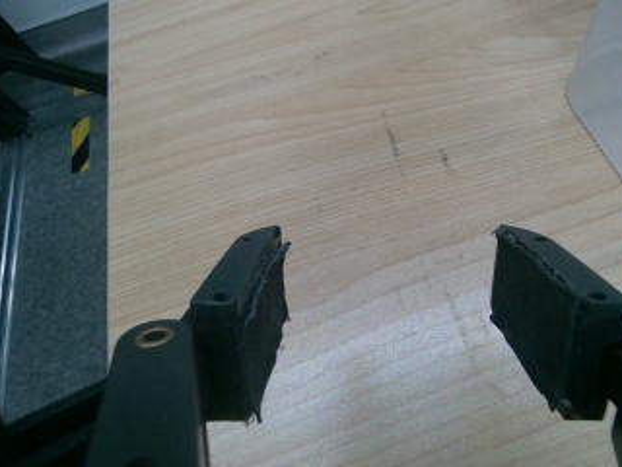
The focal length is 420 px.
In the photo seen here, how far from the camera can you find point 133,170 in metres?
0.24

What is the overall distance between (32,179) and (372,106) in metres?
1.18

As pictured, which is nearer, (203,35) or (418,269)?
(418,269)

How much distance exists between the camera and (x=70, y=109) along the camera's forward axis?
1219 millimetres

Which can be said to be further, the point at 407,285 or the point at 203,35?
the point at 203,35

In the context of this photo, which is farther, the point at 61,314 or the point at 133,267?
the point at 61,314

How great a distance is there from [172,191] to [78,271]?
0.88m

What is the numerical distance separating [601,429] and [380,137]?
0.15 metres

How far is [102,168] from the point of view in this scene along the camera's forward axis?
3.596 feet

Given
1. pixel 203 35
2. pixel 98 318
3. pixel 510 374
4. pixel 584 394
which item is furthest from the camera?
pixel 98 318

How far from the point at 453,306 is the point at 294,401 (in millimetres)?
73

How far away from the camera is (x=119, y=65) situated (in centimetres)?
27.9

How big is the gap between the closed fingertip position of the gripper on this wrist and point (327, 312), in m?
0.07

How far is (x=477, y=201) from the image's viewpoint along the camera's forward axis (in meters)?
0.18

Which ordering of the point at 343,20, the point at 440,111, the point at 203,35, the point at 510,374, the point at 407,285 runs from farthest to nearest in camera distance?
the point at 203,35 → the point at 343,20 → the point at 440,111 → the point at 407,285 → the point at 510,374

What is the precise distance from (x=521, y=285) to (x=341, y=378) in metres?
0.10

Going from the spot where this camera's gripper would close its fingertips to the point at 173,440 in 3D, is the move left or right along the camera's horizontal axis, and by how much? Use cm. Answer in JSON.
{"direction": "left", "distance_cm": 3.5}

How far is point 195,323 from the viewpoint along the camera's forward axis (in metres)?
0.07

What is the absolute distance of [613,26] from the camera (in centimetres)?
15.1

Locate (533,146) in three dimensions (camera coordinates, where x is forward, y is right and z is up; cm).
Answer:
(18.8, 10.4, 4.0)

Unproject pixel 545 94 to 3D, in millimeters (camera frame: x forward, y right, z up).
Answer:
(198, 116, 69)

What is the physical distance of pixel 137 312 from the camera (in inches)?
7.80

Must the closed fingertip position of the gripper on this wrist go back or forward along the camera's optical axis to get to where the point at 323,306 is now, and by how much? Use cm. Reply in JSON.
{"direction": "forward", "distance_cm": 6.7}

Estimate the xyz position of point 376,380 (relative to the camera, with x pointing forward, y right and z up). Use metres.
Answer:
(0.161, 0.025, -0.057)

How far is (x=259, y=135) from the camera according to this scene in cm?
22.8

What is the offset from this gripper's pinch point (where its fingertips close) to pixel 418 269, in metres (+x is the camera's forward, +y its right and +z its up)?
(0.064, 0.027, -0.008)
